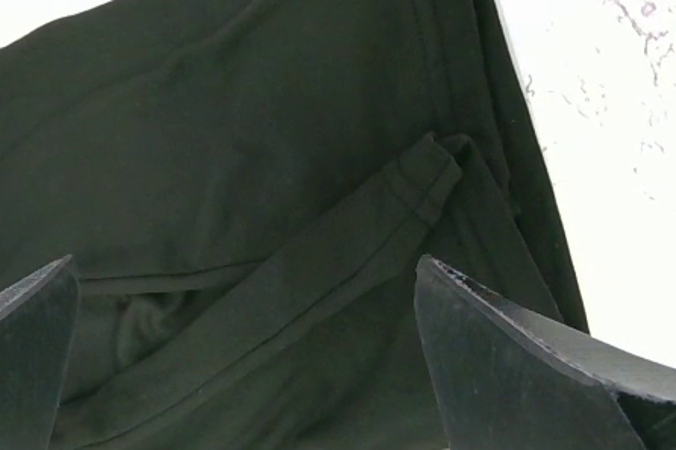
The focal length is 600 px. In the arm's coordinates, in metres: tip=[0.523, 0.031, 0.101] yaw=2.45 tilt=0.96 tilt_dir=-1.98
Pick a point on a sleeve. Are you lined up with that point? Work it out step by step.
Sleeve: at (378, 223)
Spot straight below the gripper: (311, 260)
Offset right in the image ~ 0.023 m
Offset up in the image ~ 0.013 m
Image right, in the arm's axes = (cos(yaw), sin(yaw)) = (cos(2.45), sin(2.45)) = (-0.770, 0.638)
Image up, in the arm's axes = (-sin(yaw), cos(yaw)) = (-0.638, -0.770)
Move = offset right * image right + offset up * image up = 0.023 * (-0.770, 0.638) + 0.013 * (-0.638, -0.770) = (-0.026, 0.005) m
Target = tip + move = (0.523, 0.031) + (-0.026, 0.005) = (0.497, 0.036) m
Length of the move = sqrt((-0.026)**2 + 0.005**2) = 0.026 m
Lined up (within 0.02 m)? 0.026 >= 0.02, so no
